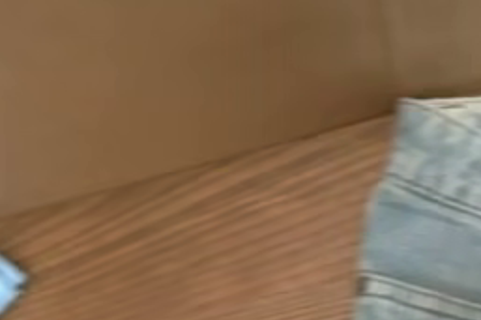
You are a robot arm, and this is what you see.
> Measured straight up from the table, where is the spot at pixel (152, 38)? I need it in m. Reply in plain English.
Relative to the table, the height of the spot at pixel (152, 38) is 0.123 m.
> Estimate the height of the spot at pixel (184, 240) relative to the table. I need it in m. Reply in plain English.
The spot at pixel (184, 240) is 0.000 m above the table.
